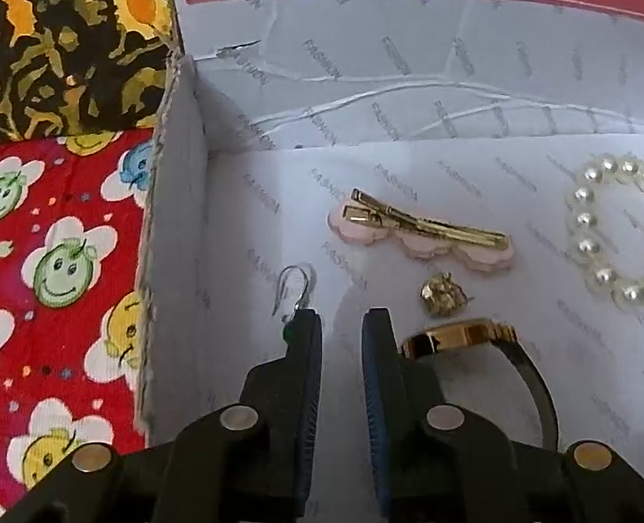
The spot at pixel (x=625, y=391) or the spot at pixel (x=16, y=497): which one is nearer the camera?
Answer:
Going with the spot at pixel (x=16, y=497).
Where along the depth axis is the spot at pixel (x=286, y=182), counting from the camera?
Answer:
The spot at pixel (x=286, y=182) sits about 18.6 cm away.
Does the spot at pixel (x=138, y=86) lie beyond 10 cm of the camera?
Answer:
yes
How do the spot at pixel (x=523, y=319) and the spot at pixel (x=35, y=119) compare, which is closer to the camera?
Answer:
The spot at pixel (x=523, y=319) is closer.
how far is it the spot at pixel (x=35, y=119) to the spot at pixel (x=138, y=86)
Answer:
5.8 cm or so.
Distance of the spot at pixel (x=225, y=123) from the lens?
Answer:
18.0 cm.
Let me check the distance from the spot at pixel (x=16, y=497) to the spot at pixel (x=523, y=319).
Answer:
Estimated: 18.6 cm.
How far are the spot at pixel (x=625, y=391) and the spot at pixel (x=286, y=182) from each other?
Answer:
Just about 15.2 cm.
